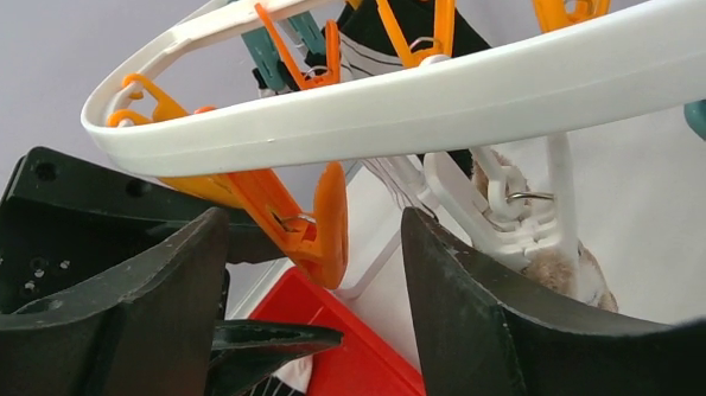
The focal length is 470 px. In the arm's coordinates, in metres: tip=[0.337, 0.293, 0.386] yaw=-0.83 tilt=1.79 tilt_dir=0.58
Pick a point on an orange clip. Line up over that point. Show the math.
Orange clip: pixel (324, 229)
Going straight down, the gripper lands at: (314, 218)
Gap right in the image ~ -0.007 m (measured in the arm's xy plane; from this camera angle, the point appears right of the landing spot)
Gap up in the image ~ 0.013 m (measured in the arm's xy plane; from this camera angle, the point appears below the landing spot)
Image right, in the arm's axes = (cos(yaw), sin(yaw)) = (cos(-0.83), sin(-0.83)) = (0.675, -0.738)
Image up, in the arm's axes = (-sin(yaw), cos(yaw)) = (0.738, 0.675)
Move = gap right * image right + gap up * image up = -0.007 * (0.675, -0.738) + 0.013 * (0.738, 0.675) = (0.005, 0.014) m
New position = tip + move = (0.337, 0.293) + (0.005, 0.014) = (0.342, 0.307) m
Distance to move = sqrt(0.005**2 + 0.014**2) = 0.015 m
Already lined up (within 0.02 m)? 0.015 < 0.02, so yes
